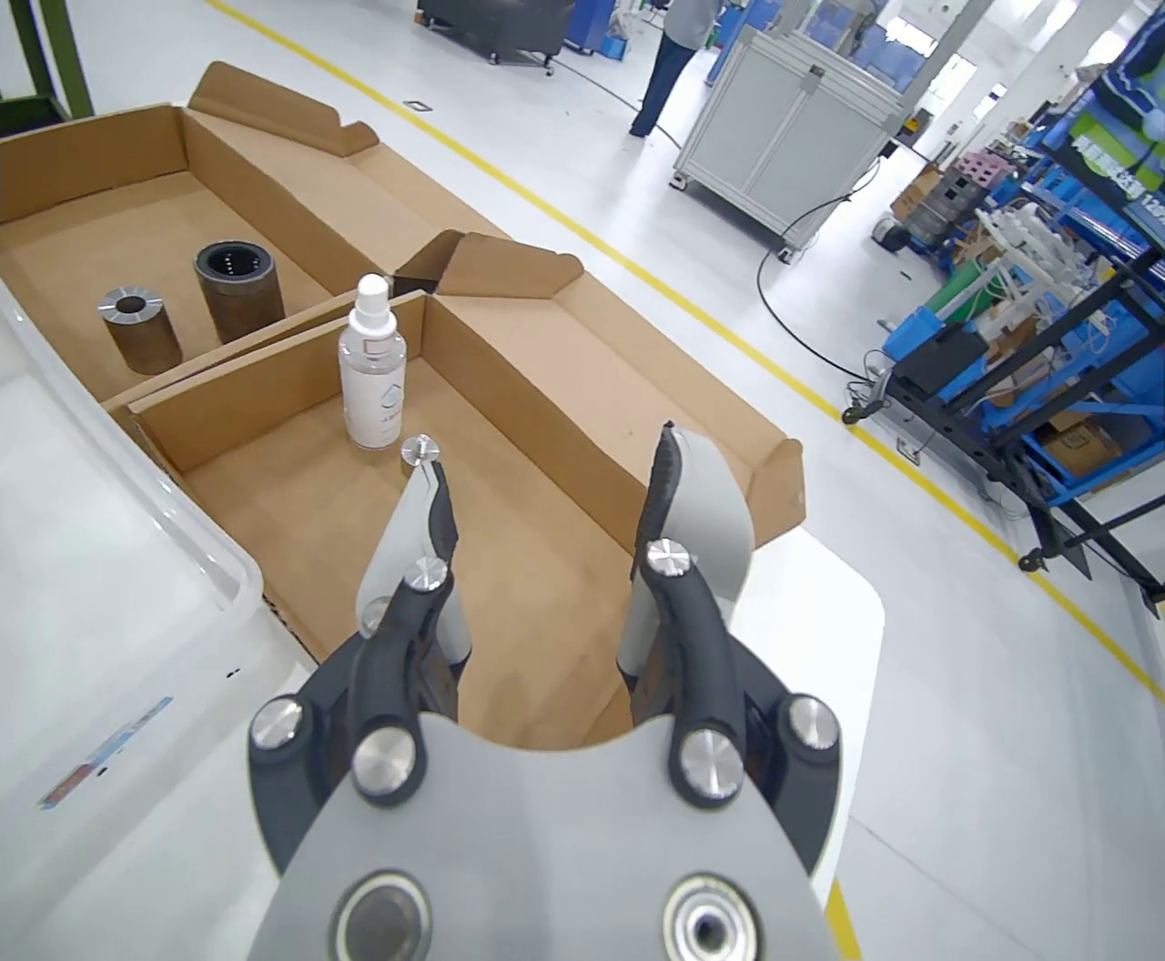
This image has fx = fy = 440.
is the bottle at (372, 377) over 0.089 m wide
Nope
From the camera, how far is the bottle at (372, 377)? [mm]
280 mm
